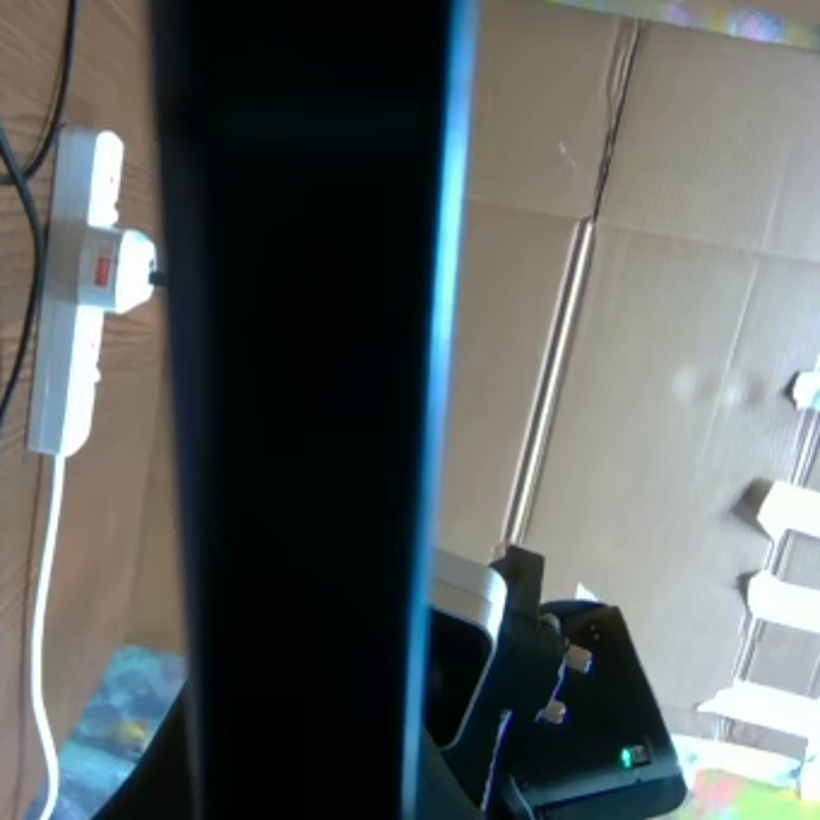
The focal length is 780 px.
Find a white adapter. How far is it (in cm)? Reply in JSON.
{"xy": [99, 265], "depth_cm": 45.7}
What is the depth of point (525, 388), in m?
0.90
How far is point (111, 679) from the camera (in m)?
0.97
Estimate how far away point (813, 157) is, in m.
0.83
